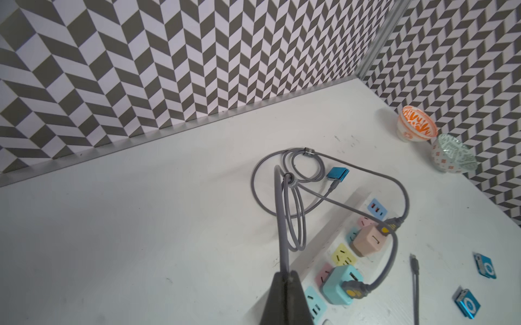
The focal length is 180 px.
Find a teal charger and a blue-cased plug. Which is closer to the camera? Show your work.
Teal charger: at (342, 273), depth ≈ 23.3 cm
Blue-cased plug: at (337, 173), depth ≈ 38.4 cm
Comparison: 23.3 < 38.4
Answer: teal charger
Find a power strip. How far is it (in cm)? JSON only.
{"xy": [328, 252], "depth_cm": 29.0}
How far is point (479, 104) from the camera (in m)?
0.513
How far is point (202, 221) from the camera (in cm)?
29.7
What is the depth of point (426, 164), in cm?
53.3
